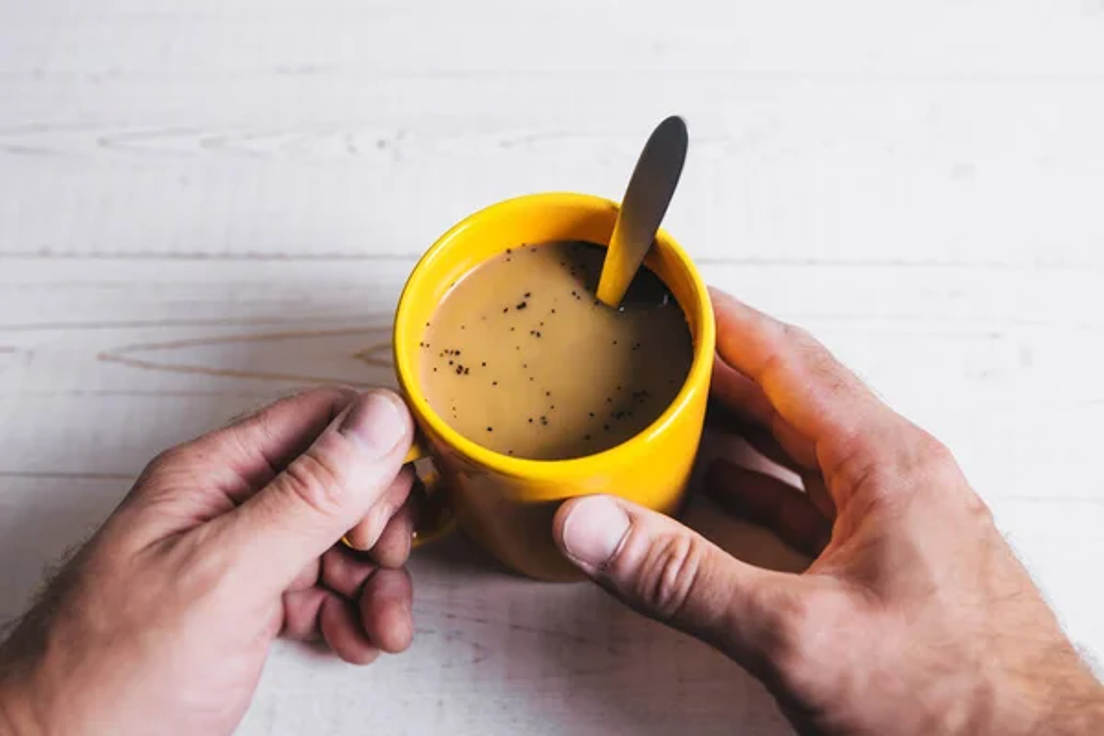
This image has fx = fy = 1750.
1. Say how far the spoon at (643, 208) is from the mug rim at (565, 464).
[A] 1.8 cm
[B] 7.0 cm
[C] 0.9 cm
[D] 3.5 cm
[B] 7.0 cm
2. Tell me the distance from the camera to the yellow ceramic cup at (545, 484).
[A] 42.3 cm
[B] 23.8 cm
[A] 42.3 cm
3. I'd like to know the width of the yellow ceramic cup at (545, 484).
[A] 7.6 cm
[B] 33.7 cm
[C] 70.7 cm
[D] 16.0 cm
[A] 7.6 cm
